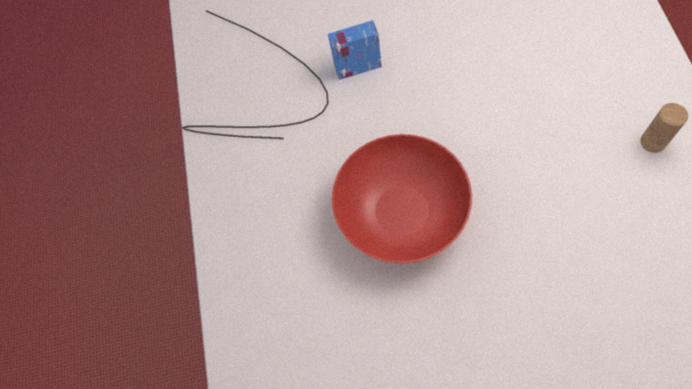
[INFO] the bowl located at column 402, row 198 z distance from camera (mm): 864
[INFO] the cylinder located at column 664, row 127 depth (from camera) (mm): 794
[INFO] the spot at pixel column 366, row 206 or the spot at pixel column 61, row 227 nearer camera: spot at pixel column 366, row 206
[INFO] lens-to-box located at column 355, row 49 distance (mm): 902
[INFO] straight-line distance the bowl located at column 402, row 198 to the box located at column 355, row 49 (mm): 237
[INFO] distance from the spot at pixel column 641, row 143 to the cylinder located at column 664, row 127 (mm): 65
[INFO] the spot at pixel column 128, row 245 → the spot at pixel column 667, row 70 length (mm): 1387
